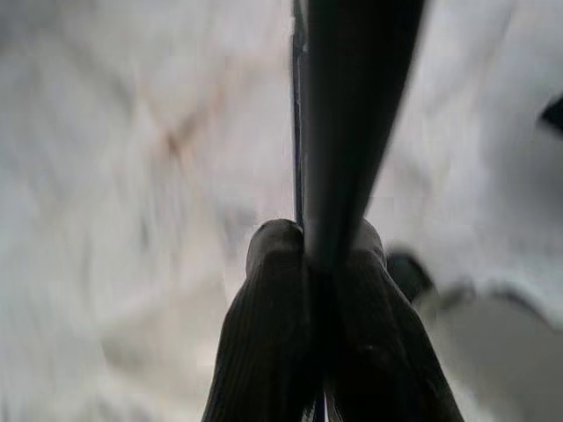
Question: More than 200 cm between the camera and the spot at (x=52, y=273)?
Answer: no

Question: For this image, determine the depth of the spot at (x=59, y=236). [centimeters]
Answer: 82.5 cm

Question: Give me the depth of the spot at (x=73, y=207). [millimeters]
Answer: 817 mm

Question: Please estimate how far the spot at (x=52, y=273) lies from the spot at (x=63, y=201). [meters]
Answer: 0.172 m

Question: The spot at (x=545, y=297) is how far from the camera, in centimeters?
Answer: 55.0 cm

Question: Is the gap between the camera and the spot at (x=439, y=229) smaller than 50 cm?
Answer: no

